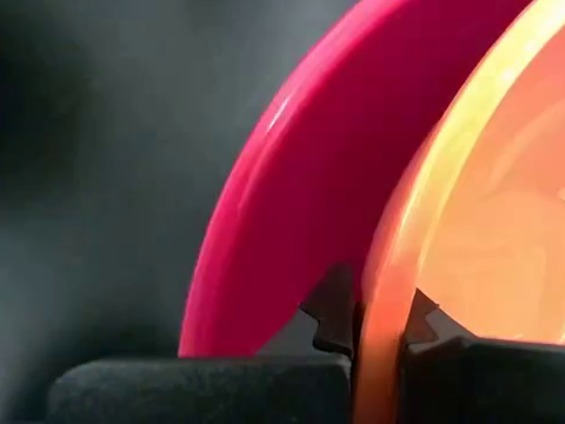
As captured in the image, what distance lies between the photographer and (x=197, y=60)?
186 mm

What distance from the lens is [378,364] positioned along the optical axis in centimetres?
6.8

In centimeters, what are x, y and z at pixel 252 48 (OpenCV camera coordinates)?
(-1.4, -8.0, 18.8)

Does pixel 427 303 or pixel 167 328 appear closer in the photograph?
pixel 427 303

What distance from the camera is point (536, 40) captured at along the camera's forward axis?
75mm

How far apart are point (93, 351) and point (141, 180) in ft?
0.26

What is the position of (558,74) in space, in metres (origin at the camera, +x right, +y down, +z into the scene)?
(0.080, -0.040, 0.105)

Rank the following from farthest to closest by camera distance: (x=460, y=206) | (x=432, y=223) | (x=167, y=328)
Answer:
(x=167, y=328) > (x=460, y=206) > (x=432, y=223)

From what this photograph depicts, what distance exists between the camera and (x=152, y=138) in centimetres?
18.4

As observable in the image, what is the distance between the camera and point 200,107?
0.19 meters

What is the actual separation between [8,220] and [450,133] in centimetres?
19.0

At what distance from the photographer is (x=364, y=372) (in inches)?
2.72

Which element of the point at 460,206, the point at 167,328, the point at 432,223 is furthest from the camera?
the point at 167,328

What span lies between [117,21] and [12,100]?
60 mm

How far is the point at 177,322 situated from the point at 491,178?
0.14 m

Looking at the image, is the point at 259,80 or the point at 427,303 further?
the point at 259,80

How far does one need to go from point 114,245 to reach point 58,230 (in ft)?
0.09

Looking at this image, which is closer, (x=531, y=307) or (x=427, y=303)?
(x=427, y=303)

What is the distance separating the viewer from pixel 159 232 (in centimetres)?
18.2

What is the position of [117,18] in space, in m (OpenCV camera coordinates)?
(-0.078, -0.092, 0.186)

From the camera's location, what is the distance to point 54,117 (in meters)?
0.18

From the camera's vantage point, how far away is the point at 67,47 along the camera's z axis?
0.603 feet
